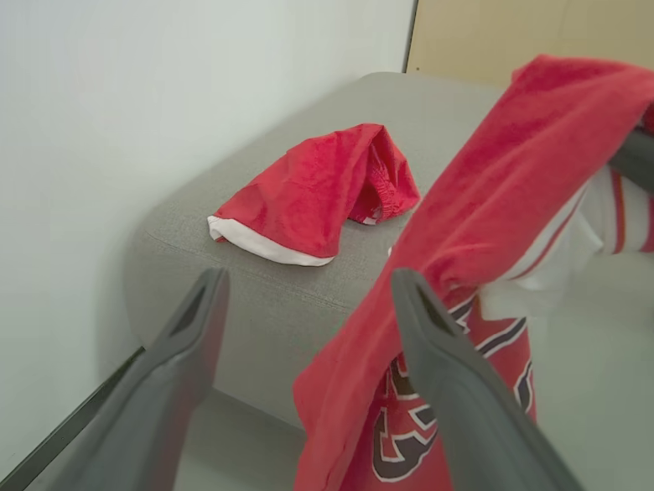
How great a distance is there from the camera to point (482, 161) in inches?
6.25

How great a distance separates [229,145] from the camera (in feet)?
2.598

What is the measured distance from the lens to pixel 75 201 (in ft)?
1.712

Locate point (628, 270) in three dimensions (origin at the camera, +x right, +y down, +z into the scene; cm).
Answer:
(82.5, 7.0, 112.9)

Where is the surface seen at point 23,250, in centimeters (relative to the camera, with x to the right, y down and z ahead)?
(-36.3, 0.7, 47.8)

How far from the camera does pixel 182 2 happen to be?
0.570m

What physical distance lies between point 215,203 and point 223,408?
366mm

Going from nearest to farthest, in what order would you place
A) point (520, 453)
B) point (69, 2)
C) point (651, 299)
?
point (520, 453) < point (69, 2) < point (651, 299)

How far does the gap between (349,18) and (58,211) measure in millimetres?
961

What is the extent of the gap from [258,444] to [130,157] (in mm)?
485

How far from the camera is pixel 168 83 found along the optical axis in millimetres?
599

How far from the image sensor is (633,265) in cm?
114.6

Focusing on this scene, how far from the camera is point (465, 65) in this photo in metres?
1.808

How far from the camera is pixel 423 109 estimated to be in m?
0.969

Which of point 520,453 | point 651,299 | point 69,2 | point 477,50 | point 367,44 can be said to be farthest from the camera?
point 477,50

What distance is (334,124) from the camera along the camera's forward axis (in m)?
0.858

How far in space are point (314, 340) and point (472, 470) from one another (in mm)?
413

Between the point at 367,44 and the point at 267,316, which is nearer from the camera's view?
the point at 267,316

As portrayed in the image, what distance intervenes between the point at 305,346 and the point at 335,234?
5.29 inches

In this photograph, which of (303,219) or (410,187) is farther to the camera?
(410,187)

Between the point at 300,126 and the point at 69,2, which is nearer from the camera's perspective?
the point at 69,2

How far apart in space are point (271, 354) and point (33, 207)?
1.093ft

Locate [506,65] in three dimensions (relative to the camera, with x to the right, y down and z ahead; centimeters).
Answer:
(77.2, -77.5, 173.6)
